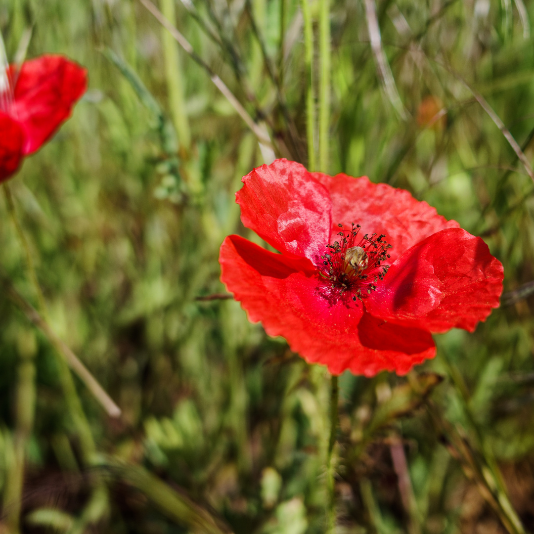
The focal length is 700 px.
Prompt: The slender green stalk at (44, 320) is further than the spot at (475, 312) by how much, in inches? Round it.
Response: 2 in

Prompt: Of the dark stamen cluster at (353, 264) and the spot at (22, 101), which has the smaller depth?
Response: the dark stamen cluster at (353, 264)

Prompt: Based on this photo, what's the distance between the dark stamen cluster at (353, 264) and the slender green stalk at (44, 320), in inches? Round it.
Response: 3 in

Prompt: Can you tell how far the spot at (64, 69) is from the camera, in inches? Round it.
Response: 7 in

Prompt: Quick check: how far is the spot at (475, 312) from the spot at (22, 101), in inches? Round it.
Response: 5 in

